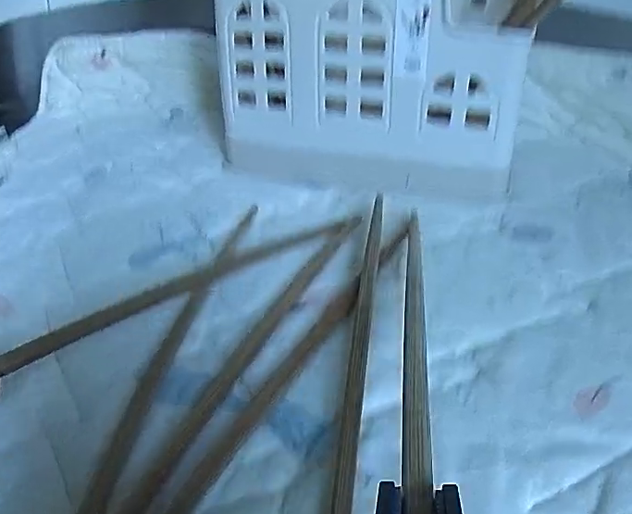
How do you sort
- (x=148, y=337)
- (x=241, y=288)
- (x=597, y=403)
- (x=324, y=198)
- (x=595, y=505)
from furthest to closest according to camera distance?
(x=324, y=198) → (x=241, y=288) → (x=148, y=337) → (x=597, y=403) → (x=595, y=505)

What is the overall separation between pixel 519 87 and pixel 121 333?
247 millimetres

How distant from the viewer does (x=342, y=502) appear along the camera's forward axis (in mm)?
169

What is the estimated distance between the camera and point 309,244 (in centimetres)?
30.1

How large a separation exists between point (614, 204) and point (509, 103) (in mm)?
104

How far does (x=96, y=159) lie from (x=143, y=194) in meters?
0.098

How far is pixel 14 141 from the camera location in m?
0.514

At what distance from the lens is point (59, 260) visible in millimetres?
308

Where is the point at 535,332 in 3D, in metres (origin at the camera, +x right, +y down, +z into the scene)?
(0.095, 0.031, 0.234)

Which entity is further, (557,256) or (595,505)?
(557,256)

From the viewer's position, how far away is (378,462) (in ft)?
0.597

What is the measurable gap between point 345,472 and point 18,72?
67.0cm

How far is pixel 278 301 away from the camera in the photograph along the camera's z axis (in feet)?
0.847

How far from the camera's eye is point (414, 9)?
29.1 cm

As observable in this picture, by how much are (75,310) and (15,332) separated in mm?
34

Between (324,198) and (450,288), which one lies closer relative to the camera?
(450,288)

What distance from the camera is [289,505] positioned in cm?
17.1

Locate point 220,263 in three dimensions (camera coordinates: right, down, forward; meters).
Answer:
(-0.049, 0.002, 0.290)

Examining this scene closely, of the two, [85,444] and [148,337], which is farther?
[148,337]

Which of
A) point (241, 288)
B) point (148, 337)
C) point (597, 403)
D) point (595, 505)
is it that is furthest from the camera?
point (241, 288)

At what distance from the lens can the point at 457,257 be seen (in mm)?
286

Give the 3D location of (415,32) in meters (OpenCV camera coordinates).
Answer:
(0.051, -0.127, 0.299)

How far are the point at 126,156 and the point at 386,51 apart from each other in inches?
8.91
